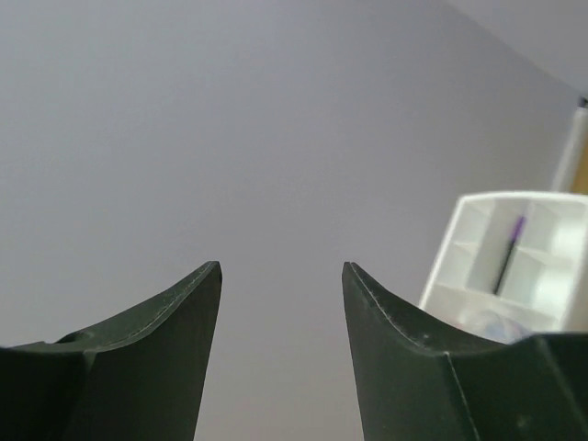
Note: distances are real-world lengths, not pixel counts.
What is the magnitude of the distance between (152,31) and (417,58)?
0.451 meters

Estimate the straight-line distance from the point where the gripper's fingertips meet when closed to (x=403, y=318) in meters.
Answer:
0.071

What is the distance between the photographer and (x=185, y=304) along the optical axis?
0.102m

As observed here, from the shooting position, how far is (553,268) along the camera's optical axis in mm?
405

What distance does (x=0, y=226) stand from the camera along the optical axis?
46.6 centimetres

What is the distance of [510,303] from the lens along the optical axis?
0.411m

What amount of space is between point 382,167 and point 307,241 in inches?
7.35

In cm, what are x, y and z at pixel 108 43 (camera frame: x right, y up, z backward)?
(-26.6, 25.7, -50.5)

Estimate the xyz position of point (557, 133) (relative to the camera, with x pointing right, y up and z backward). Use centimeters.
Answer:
(53.3, 18.6, -72.6)

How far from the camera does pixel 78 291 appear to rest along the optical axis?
1.610 feet

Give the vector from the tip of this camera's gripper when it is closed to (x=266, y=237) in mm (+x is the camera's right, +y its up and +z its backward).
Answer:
(-40, -1, -416)

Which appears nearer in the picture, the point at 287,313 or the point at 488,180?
the point at 287,313

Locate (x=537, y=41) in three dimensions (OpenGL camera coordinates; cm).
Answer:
(45.7, 34.6, -67.3)

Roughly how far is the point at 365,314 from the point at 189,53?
0.549 metres

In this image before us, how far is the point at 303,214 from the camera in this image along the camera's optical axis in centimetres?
58.5

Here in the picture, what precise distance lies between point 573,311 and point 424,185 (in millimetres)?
333

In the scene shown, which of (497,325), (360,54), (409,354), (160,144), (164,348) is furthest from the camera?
(360,54)

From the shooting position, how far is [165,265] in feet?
1.716

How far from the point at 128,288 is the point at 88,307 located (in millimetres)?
57

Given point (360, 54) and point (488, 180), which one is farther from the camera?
point (488, 180)

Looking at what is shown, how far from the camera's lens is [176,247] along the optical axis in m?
0.527

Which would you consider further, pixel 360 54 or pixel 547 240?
pixel 360 54

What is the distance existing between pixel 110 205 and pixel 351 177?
1.227 feet

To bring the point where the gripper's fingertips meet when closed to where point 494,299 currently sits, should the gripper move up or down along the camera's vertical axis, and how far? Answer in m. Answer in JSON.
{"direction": "down", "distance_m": 0.070}

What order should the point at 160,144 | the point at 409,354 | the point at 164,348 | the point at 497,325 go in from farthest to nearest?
the point at 160,144 → the point at 497,325 → the point at 164,348 → the point at 409,354

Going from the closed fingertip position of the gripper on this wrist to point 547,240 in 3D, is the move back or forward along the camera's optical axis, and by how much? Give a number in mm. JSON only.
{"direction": "forward", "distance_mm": 271}

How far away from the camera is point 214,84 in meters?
0.547
